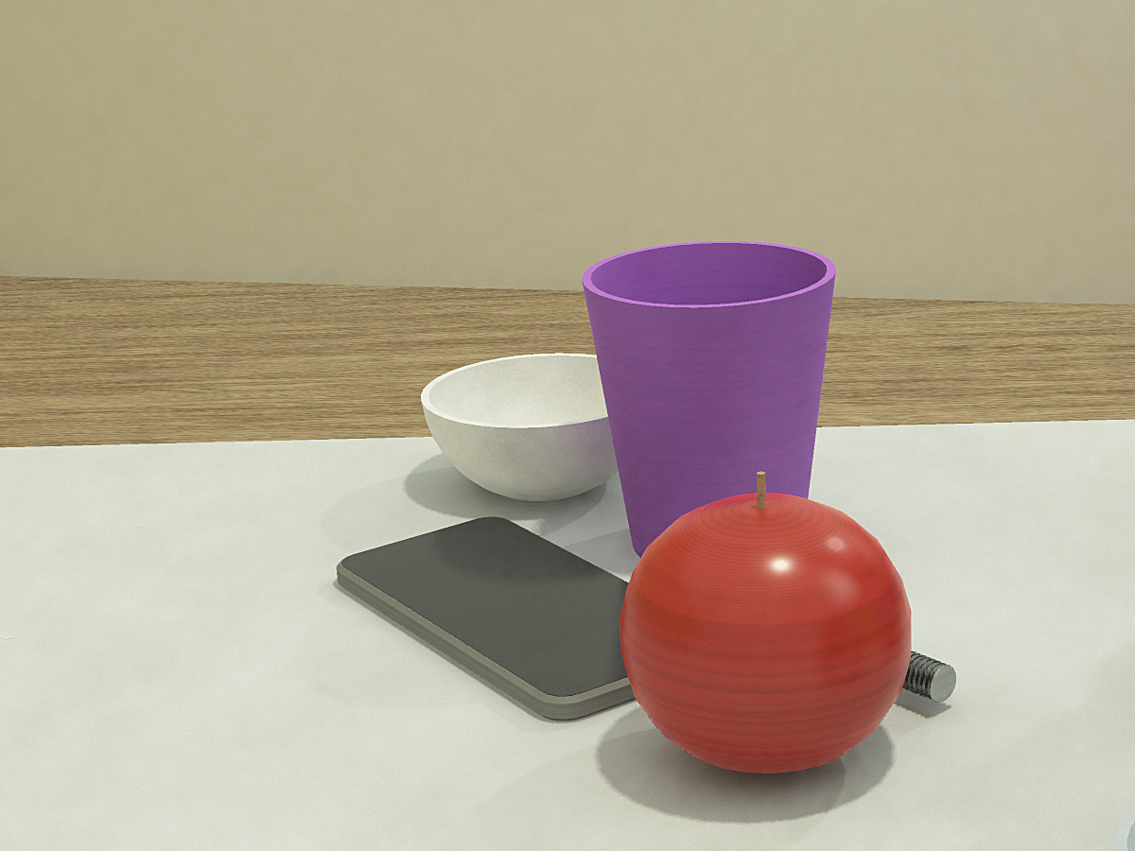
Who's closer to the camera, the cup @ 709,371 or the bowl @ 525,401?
the cup
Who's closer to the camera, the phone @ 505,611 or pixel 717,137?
the phone @ 505,611
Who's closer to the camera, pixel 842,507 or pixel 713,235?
pixel 842,507
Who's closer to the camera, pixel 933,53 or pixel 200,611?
pixel 200,611
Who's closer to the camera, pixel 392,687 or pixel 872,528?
pixel 392,687
